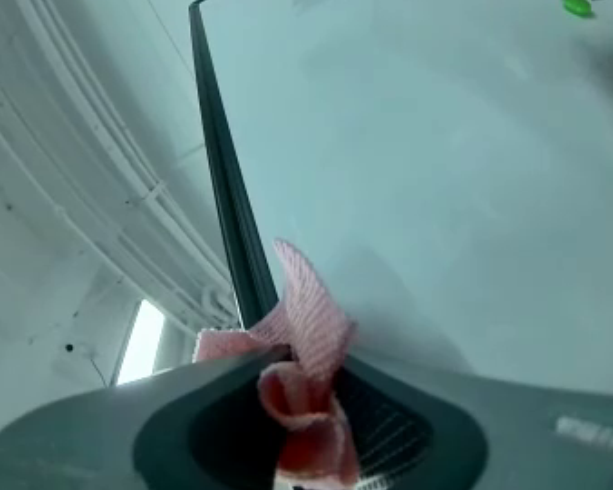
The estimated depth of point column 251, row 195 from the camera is 0.15 meters.
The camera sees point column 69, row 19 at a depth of 1.25 meters.
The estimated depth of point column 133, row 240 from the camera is 2.06 meters.
